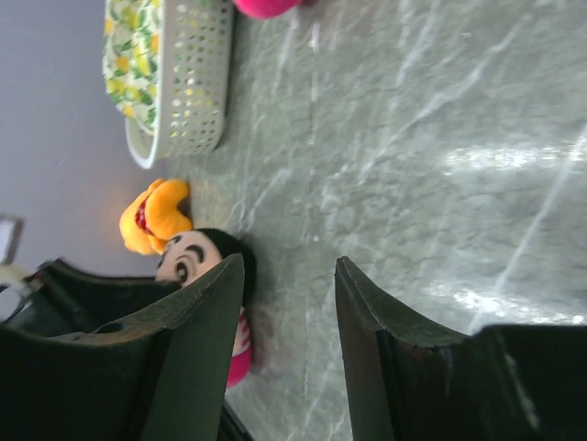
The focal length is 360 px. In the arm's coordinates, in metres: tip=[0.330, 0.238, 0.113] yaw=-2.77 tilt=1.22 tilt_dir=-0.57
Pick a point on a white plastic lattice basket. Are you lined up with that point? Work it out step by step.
White plastic lattice basket: pixel (196, 32)
Spot straight below the gripper: (441, 250)
Error right in the image ≈ -0.254 m
Error up in the image ≈ 0.214 m
Image right, in the arm's axes = (cos(yaw), sin(yaw)) = (cos(-2.77), sin(-2.77)) = (-0.932, -0.363)
Image up, in the arm's axes = (-sin(yaw), cos(yaw)) = (0.363, -0.932)
Move = error right · image right + error up · image up = -0.254 · (-0.932, -0.363) + 0.214 · (0.363, -0.932) = (0.314, -0.107) m
Target = tip + move = (0.330, 0.238) + (0.314, -0.107) = (0.644, 0.131) m
Distance to move = √(0.314² + (-0.107)²) = 0.332 m
Lined up (within 0.02 m)? 0.332 ≥ 0.02, so no
